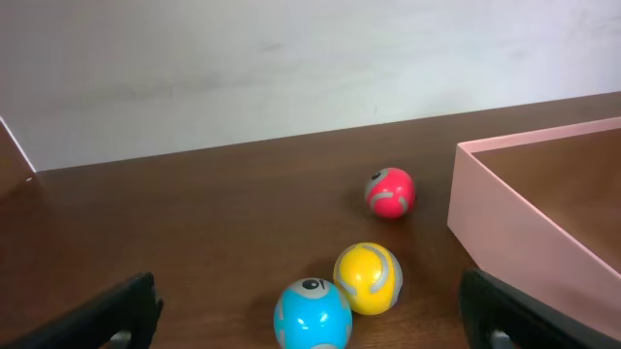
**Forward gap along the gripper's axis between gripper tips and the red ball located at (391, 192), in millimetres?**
Estimated 234 millimetres.

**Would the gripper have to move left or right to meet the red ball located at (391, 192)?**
Right.

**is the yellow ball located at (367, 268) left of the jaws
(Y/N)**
N.

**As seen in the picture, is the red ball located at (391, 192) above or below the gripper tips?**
In the picture, the red ball located at (391, 192) is above the gripper tips.

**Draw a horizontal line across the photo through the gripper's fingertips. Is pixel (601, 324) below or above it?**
Pixel (601, 324) appears below the gripper's fingertips in the photo.

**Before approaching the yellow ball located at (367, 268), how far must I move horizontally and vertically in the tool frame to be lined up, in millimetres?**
It's 44 millimetres right and 104 millimetres down in the gripper's frame.

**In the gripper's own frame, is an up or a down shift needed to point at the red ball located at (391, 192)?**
In gripper coordinates, pointing straight at the red ball located at (391, 192) requires the gripper to move down.

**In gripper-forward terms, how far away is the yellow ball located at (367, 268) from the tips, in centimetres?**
Roughly 12.1 centimetres.

